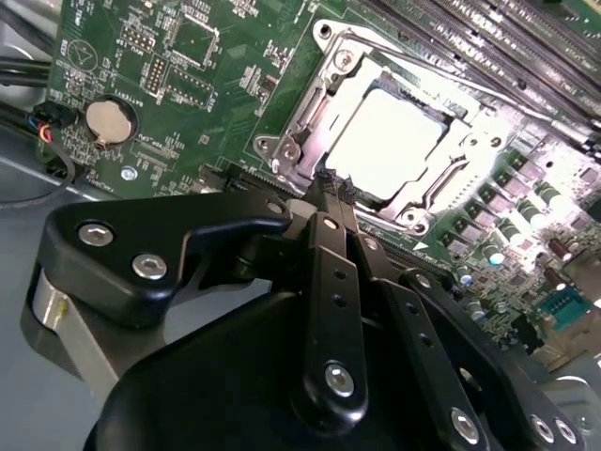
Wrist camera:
Operator: What's the depth of the green motherboard at [179, 89] in this frame (mm)? Answer in JSON.
Robot: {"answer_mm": 164}
Operator: Where along the depth axis is the coin cell battery at [106, 121], counting from the camera (mm)? Answer in JSON.
Robot: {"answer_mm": 166}
Operator: How far does the coin cell battery at [106, 121] sit from the green motherboard at [179, 89] (mm)? Answer in JSON.
Robot: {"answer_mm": 36}
Operator: Can you tell how far the cpu cover at [462, 168] is from the camera (mm)? Answer in JSON.
Robot: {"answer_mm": 176}
Operator: Report the depth value at the spot at pixel [192, 72]. In mm, please. Answer in JSON.
Robot: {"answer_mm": 160}
Operator: Depth of the spot at pixel [294, 132] from the viewer (mm)? Answer in JSON.
Robot: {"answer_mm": 168}
Operator: Who's farther from the camera here, the spot at pixel [286, 227] or the spot at pixel [578, 217]? Answer in JSON.
Robot: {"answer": "spot at pixel [578, 217]"}
